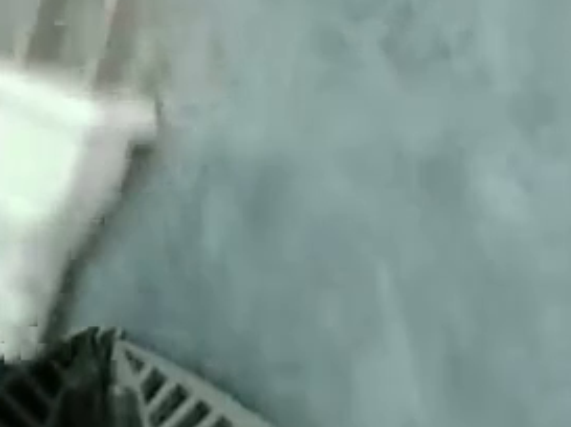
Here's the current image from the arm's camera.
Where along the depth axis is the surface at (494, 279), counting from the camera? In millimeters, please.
105 mm

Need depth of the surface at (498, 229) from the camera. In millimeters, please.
105 mm

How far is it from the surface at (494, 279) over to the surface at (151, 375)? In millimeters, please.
42 mm

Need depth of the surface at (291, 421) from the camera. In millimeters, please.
118 mm

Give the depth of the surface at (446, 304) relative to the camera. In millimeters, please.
108 mm

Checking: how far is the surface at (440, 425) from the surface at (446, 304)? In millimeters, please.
13 mm

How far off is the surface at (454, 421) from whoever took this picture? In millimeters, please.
106 mm

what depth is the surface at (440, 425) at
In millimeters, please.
107 mm

